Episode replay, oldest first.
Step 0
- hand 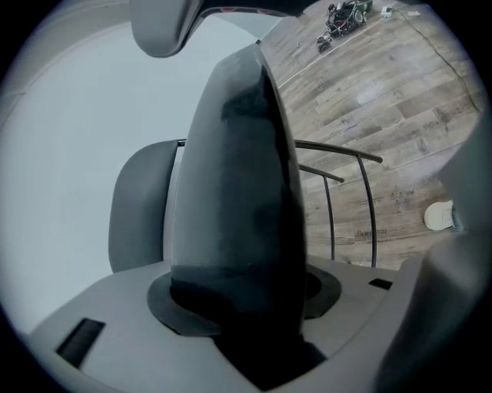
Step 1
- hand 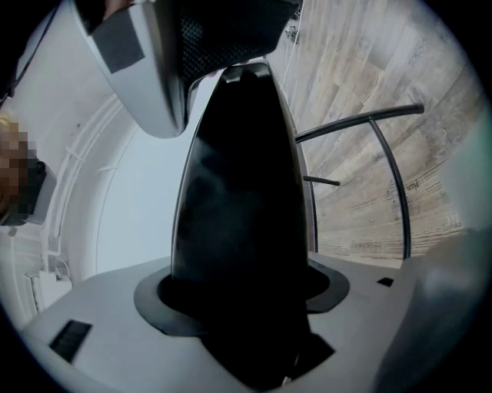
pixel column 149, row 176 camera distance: 82 centimetres.
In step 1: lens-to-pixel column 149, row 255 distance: 60 centimetres.
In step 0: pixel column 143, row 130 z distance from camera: 34 centimetres.
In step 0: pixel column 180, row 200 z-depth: 9 centimetres.
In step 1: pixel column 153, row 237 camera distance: 64 centimetres.
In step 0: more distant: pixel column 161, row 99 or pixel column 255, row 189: Pixel column 161, row 99.
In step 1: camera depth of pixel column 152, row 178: 81 centimetres.
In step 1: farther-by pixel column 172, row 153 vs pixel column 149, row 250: 26 centimetres.
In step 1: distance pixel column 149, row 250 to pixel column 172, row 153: 78 centimetres.
